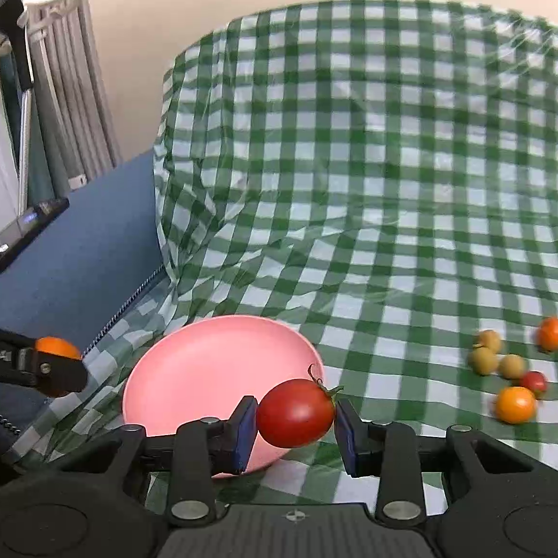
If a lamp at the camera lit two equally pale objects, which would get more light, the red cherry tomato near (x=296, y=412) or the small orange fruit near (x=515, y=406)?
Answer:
the red cherry tomato
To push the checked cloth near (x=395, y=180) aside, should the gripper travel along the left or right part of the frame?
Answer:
right
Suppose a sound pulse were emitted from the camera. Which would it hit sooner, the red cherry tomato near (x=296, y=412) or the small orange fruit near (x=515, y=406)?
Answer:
the red cherry tomato
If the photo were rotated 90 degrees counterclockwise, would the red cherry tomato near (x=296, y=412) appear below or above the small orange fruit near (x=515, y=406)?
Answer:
below
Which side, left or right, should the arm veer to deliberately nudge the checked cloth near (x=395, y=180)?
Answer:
right
